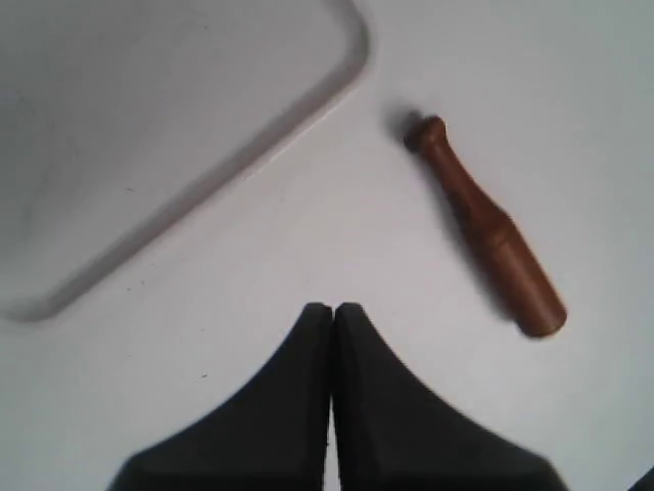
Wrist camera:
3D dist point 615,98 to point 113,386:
360 millimetres
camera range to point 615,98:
333 millimetres
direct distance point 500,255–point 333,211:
102 millimetres
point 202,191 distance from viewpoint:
291 millimetres
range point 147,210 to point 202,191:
32 millimetres
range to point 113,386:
294 millimetres
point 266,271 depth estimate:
303 millimetres
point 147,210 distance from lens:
286 millimetres
